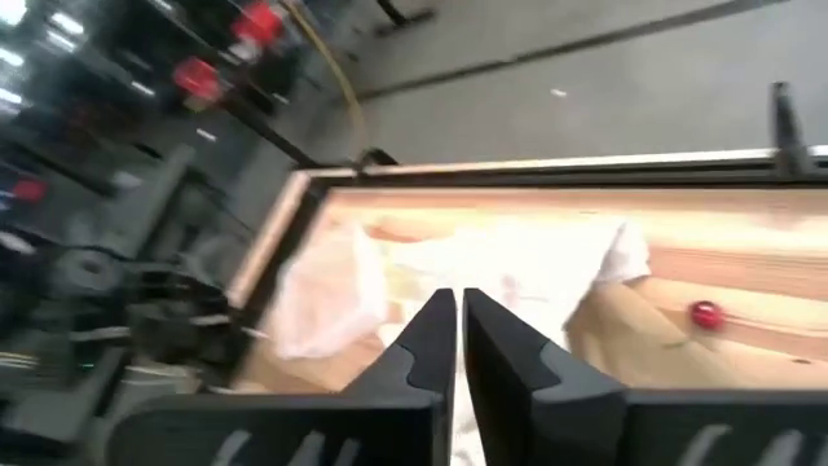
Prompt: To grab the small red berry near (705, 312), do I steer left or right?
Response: right

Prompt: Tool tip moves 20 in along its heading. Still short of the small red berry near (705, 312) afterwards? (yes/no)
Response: no

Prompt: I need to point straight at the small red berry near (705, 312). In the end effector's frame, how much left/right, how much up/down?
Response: 8.6 in to the right; 4.8 in down

